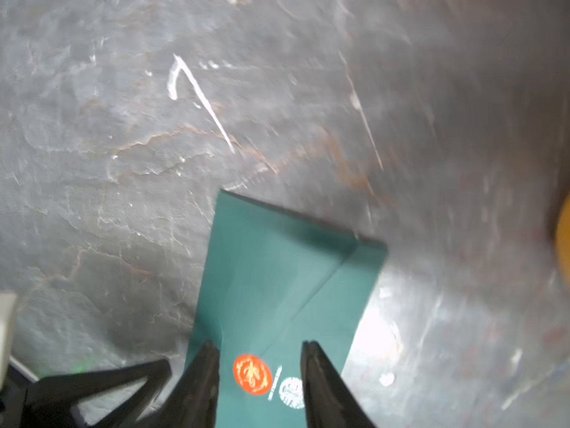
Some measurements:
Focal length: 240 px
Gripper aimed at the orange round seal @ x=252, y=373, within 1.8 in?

No

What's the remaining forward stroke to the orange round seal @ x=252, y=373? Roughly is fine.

Approx. 4 cm.

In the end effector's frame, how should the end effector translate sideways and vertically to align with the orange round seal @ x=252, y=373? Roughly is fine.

Left: 1 cm, then down: 9 cm.

